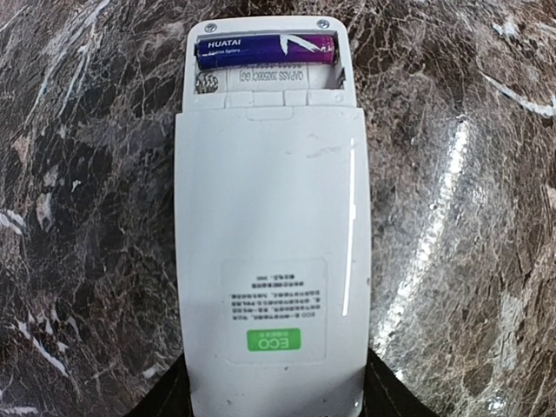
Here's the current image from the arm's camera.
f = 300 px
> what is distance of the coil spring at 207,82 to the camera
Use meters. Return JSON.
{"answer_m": 0.084}
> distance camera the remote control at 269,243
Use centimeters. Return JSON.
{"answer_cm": 7.8}
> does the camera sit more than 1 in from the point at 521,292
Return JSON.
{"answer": true}
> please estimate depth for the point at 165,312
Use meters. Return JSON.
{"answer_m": 0.100}
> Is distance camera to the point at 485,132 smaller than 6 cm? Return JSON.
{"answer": false}
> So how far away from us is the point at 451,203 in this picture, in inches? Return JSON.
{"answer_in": 3.6}
